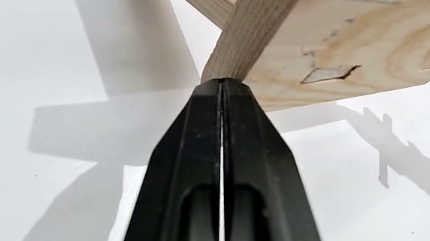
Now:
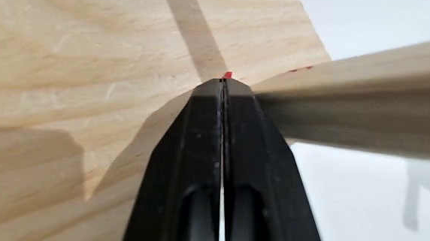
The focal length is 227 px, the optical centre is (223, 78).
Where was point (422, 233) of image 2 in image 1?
[340, 214]
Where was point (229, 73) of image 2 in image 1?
hidden
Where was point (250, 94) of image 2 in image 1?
on the gripper
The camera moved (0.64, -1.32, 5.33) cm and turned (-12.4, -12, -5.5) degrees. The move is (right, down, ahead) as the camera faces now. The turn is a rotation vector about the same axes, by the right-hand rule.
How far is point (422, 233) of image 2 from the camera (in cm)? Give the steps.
Match in image 1: (340, 214)
Lens distortion: small
Corrected for the turn = (340, 214) rotated by (12.4, 12, 5.5) degrees = (378, 179)
Disparity in y = 179 - 233 = -54 px
Pixels from centre = 179 - 78 = 101 px
Depth = (focal length × move down - pixels from centre × move ahead) / disparity = (227 × (-1.32) - 101 × 5.33) / (-54) = (-299.64 - 538.33) / (-54) = -837.97 / (-54) = 15.5 cm
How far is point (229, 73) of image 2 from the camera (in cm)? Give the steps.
Match in image 1: hidden, so can't triangulate
Estimated depth ≈ 12.2 cm
